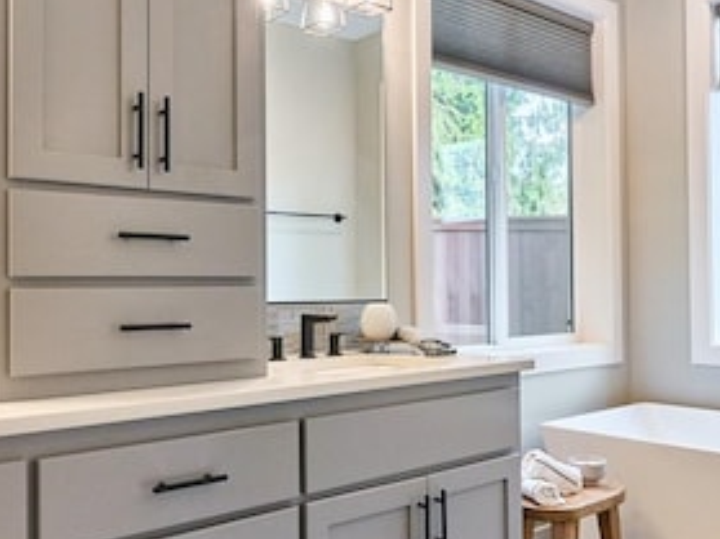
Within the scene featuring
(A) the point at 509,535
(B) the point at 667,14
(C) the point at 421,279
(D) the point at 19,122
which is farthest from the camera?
(B) the point at 667,14

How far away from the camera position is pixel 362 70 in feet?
8.28

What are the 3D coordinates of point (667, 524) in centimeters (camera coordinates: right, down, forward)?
(103, 87, 266)

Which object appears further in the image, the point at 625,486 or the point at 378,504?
the point at 625,486

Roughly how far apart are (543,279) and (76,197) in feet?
8.15

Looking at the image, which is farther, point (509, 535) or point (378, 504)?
point (509, 535)

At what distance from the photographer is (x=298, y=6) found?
7.73 ft

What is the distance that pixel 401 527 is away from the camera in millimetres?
1824

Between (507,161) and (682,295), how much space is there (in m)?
0.98

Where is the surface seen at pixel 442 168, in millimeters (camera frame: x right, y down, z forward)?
(313, -391, 3007)

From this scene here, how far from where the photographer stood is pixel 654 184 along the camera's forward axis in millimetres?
3557

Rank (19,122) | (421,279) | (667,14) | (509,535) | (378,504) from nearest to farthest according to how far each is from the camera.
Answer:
(19,122) → (378,504) → (509,535) → (421,279) → (667,14)

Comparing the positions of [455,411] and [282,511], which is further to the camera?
[455,411]

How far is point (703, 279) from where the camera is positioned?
3.40m

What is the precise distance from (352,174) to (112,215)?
3.59 feet

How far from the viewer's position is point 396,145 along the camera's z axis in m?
2.61

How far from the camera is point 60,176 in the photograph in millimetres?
1457

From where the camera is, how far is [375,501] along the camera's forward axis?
176 centimetres

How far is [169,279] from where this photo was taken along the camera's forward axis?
1614 mm

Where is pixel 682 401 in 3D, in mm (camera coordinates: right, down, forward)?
(1408, 580, 3456)

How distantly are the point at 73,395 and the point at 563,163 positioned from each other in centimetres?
277

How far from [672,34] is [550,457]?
6.58ft

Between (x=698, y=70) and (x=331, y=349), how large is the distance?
2189 mm
